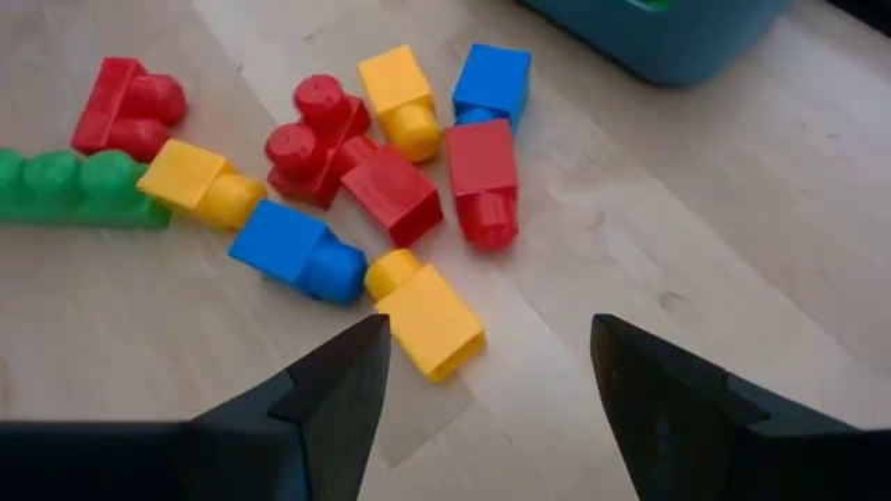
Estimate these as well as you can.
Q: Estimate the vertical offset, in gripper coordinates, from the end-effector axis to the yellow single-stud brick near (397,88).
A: up: 2 in
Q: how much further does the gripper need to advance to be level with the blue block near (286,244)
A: 4 in
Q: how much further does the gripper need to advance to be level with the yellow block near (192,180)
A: 5 in
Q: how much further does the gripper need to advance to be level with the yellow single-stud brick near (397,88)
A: 6 in
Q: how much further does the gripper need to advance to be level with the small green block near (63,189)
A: 5 in
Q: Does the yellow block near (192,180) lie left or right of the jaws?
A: left
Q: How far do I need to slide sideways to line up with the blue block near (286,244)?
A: left: 3 in
